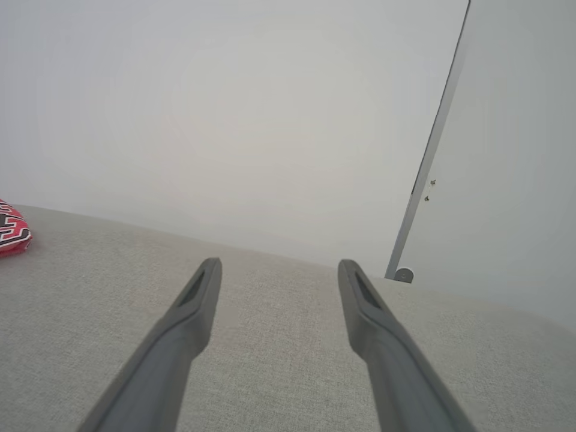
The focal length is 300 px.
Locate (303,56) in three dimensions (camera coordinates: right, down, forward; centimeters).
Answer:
(2.7, -28.1, 51.7)

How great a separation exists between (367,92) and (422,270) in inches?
16.64

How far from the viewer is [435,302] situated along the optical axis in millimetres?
409

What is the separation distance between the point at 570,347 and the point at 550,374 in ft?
0.33

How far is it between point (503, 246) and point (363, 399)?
575 millimetres

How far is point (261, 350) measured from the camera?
0.900ft

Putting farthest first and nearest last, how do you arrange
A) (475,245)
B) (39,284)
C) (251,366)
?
(475,245), (39,284), (251,366)

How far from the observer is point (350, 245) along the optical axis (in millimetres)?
649

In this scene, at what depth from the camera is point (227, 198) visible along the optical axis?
0.64 meters

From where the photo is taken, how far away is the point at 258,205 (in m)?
0.64

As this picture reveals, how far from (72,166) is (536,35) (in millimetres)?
964

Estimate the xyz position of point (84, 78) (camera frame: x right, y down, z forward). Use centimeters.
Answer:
(-42.5, -28.8, 58.6)

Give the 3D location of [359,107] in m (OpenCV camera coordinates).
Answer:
(0.130, -0.196, 0.538)

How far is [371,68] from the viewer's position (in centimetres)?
50.8

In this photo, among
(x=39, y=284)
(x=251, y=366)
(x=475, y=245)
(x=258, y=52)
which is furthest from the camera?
(x=475, y=245)

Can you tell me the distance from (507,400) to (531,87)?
52.7cm

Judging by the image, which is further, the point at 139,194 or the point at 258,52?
the point at 139,194

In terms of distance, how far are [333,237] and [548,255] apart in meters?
0.46

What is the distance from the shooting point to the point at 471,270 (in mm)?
678

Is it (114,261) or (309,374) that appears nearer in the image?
(309,374)

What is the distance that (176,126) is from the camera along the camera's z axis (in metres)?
0.60

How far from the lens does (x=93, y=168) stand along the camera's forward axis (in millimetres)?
659

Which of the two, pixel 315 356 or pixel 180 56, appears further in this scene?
pixel 180 56
